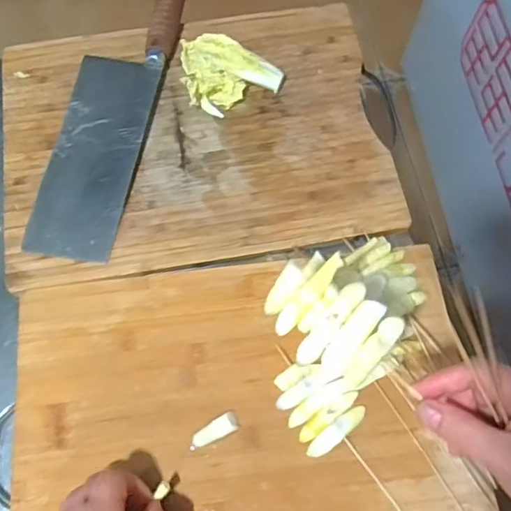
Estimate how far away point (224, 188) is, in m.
0.55
